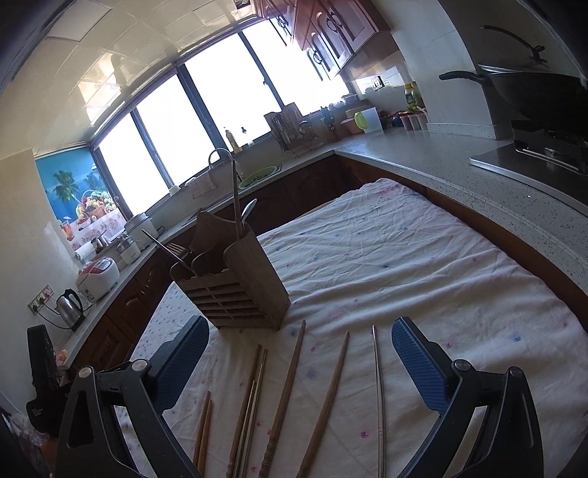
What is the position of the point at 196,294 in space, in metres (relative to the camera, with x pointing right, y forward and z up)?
(-0.158, 0.323, -0.065)

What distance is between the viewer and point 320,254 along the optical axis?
422 millimetres

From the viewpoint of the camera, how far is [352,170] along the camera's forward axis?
1.037 m

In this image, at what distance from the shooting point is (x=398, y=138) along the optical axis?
0.777 metres

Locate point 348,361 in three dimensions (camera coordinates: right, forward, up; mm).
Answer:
(53, 219, -116)

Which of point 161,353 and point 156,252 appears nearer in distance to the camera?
point 161,353

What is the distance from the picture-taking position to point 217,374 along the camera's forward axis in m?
0.277

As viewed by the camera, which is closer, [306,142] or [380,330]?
[380,330]

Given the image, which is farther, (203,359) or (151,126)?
(151,126)

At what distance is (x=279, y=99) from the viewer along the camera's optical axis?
1.637 meters

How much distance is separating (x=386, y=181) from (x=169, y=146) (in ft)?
6.832

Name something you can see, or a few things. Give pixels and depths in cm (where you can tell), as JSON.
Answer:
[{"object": "wok", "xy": [544, 95]}, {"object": "counter", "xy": [459, 172], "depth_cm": 32.7}]

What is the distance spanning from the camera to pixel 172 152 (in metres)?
1.795

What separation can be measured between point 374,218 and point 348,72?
1.370 meters

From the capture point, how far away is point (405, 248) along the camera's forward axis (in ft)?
1.064

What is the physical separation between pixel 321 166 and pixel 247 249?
112.1cm

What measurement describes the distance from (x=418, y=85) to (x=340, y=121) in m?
0.993

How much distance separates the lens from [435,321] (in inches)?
8.00
